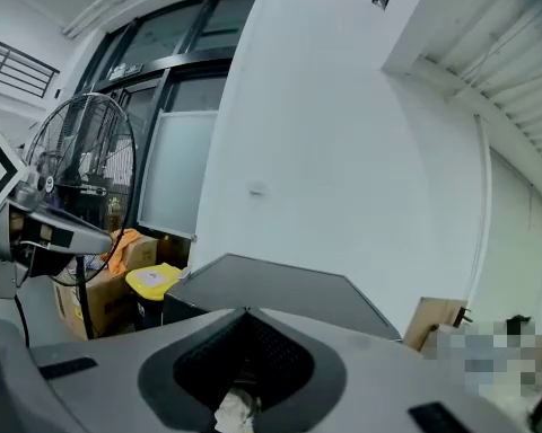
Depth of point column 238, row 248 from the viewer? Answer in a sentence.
The z-distance from the camera to point column 238, row 248 is 42.5 inches.
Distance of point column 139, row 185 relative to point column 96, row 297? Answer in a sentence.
The distance separating point column 96, row 297 and point column 139, row 185 is roughly 46.3 inches.
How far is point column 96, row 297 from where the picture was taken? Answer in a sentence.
Looking through the camera, point column 96, row 297 is about 26.2 inches away.
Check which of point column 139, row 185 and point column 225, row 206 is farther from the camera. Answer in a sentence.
Comparing point column 139, row 185 with point column 225, row 206, the object at greater depth is point column 139, row 185.
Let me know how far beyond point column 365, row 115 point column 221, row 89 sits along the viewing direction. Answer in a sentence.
The extra depth of point column 221, row 89 over point column 365, row 115 is 19.0 inches.
